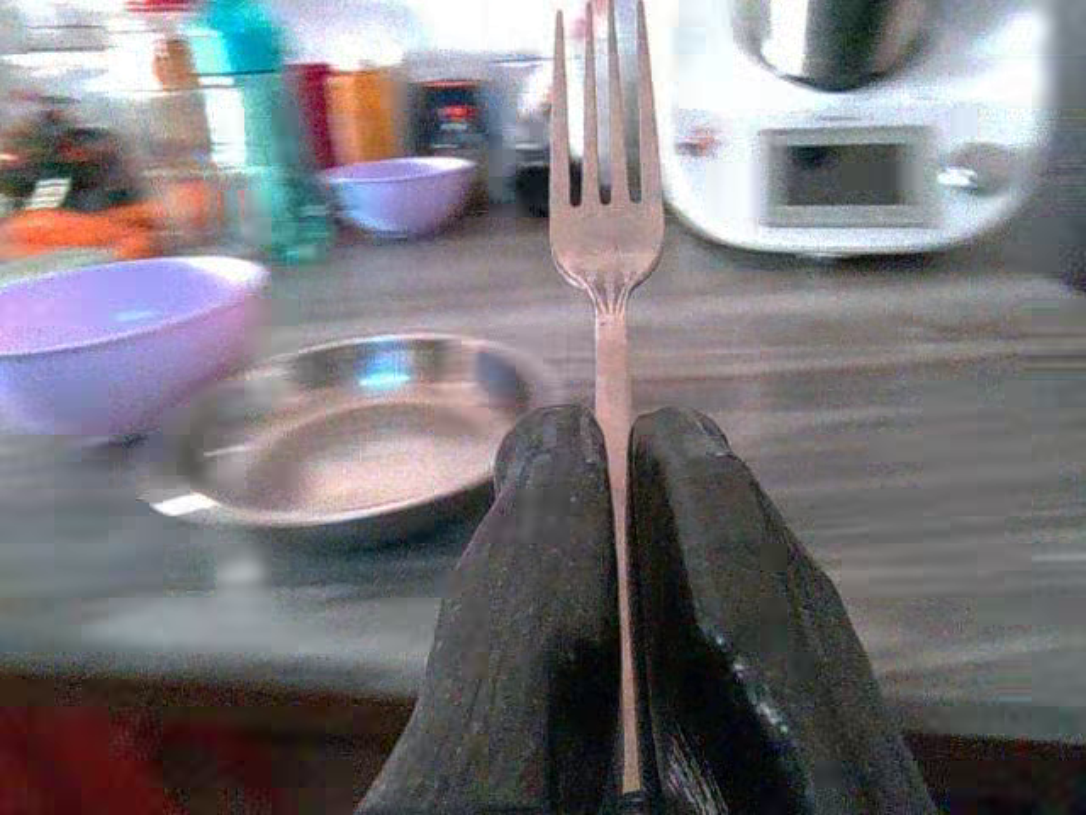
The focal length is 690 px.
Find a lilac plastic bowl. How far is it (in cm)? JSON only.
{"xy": [391, 204], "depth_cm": 63.1}
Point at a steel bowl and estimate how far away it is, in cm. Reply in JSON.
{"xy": [357, 440], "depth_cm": 30.4}
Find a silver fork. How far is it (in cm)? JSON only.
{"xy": [604, 245], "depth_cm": 12.5}
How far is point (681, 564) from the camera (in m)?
0.07
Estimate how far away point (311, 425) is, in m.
0.31
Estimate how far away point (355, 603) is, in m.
0.22
